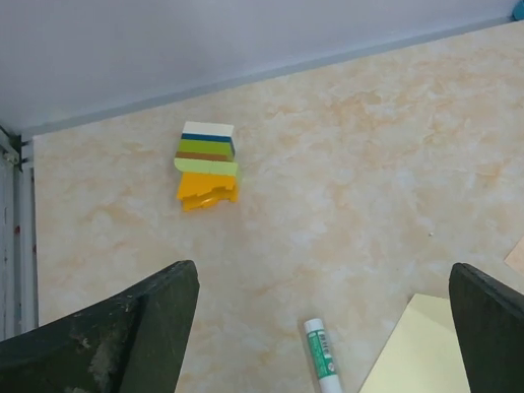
Is the tool tip left of the paper at x=415, y=386? Answer yes or no. Answer: yes
Current distance from fingertips to the glue stick? No need to be exact. Answer: about 32 cm
The paper at x=415, y=386: still ahead of the fingertips after they advance 3 cm in the direction they face? Answer yes or no. Answer: yes
